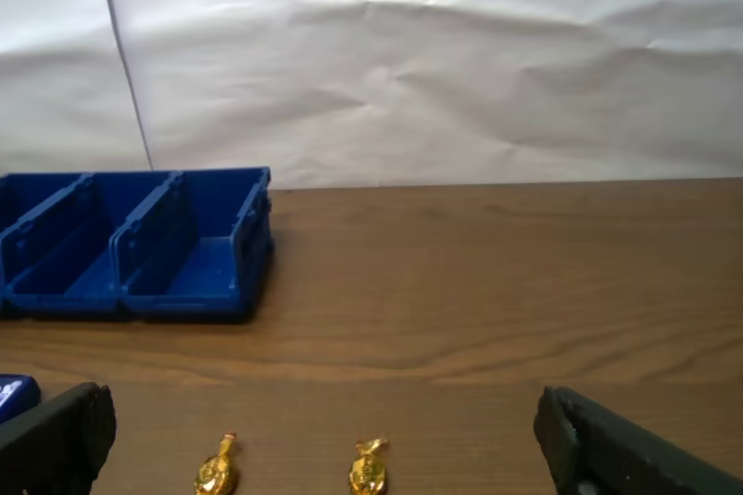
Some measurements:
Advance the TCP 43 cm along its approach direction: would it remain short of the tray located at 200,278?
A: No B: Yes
A: No

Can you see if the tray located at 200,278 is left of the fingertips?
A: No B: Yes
B: Yes

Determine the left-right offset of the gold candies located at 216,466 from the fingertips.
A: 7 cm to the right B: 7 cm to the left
B: 7 cm to the left

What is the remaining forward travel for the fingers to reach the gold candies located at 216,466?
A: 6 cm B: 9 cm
B: 9 cm

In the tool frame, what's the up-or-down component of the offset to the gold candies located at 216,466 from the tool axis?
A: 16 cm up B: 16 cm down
B: 16 cm down

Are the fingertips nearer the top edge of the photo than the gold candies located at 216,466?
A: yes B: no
A: yes

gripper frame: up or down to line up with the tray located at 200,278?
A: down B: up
A: down

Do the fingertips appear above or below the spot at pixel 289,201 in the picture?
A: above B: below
B: below

